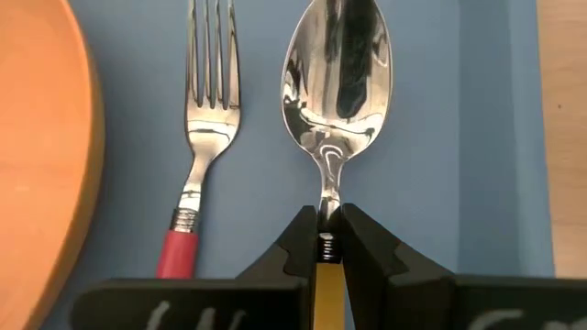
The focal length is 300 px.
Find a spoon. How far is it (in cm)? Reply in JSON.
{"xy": [337, 82], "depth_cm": 10.2}
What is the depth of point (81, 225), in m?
0.099
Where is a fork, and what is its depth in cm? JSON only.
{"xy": [213, 115], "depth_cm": 13.1}
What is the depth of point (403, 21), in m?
0.135
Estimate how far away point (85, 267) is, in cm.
12.3
